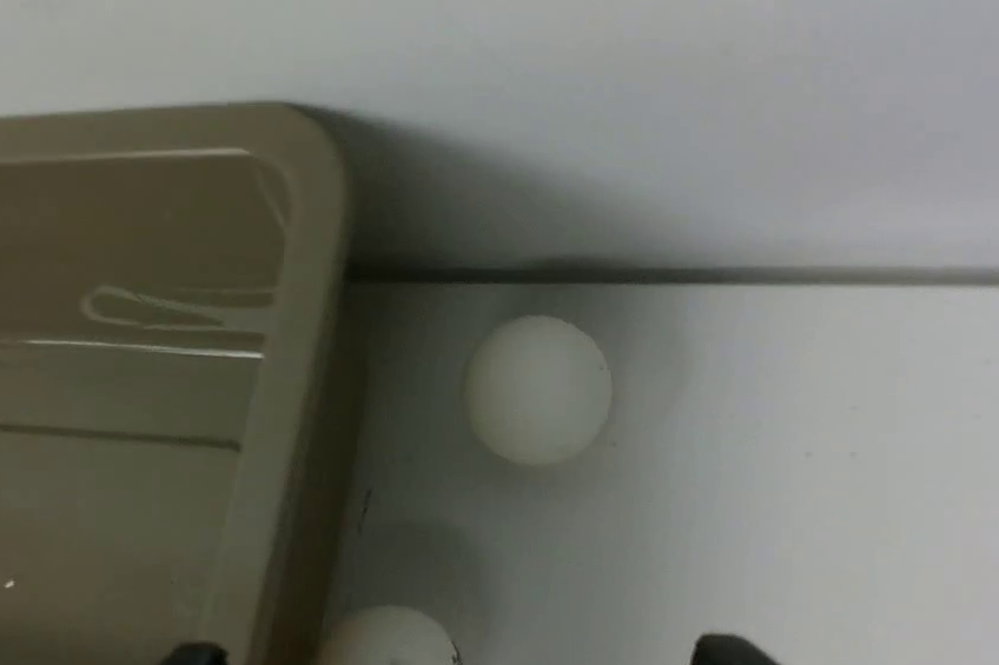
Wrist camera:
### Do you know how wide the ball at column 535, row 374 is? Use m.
0.038

